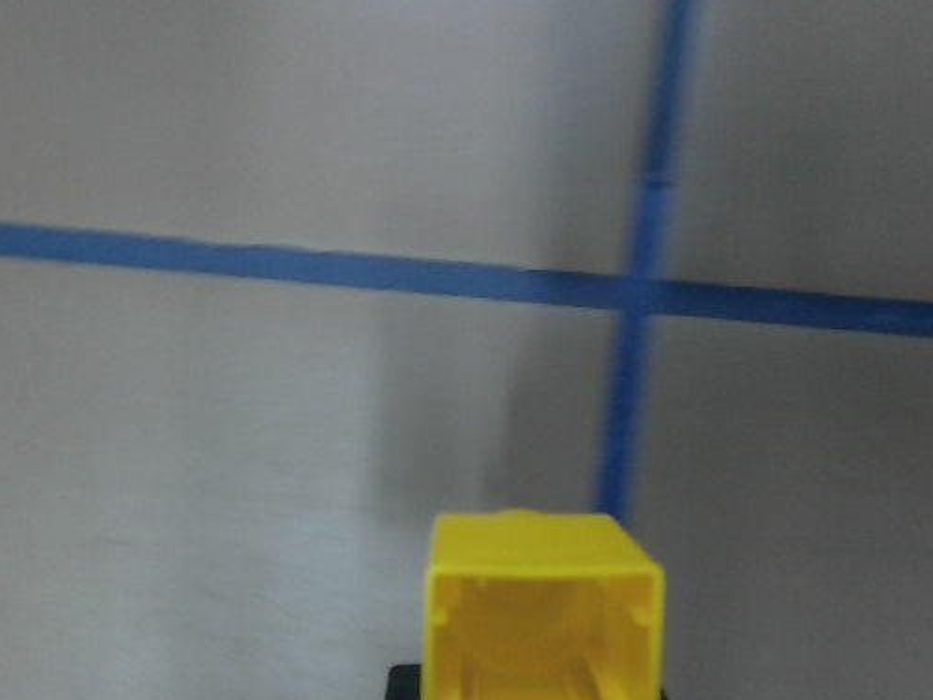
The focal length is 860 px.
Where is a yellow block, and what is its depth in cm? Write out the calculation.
Position in the image: (542, 674)
Edges: (421, 674), (659, 681)
Apparent span = sqrt((659 - 421)**2 + (681 - 674)**2) = 238 px
True span ~ 4.2 cm
Depth = focal length * true span / apparent span = 860 * 4.2 / 238 = 15.2 cm
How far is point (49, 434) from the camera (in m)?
0.258
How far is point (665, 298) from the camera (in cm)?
25.5
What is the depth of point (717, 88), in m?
0.254
